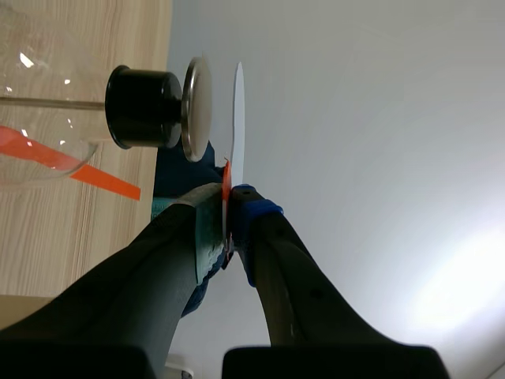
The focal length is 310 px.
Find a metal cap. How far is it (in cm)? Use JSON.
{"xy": [197, 92], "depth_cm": 13.9}
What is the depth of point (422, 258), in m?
1.280
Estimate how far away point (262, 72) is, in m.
0.882
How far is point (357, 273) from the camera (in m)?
1.364
